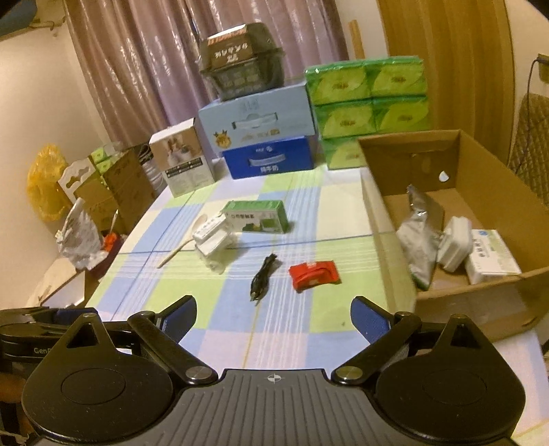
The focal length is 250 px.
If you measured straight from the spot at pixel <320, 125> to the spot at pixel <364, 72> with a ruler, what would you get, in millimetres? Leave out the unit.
162
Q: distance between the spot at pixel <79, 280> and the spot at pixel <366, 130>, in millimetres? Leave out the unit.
1144
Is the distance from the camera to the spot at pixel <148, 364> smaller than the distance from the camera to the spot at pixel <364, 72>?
yes
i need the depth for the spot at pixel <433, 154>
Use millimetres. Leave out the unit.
395
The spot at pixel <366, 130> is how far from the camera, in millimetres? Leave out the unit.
517
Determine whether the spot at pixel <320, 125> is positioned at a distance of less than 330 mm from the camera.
no
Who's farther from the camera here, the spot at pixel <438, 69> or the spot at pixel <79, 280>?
spot at pixel <79, 280>
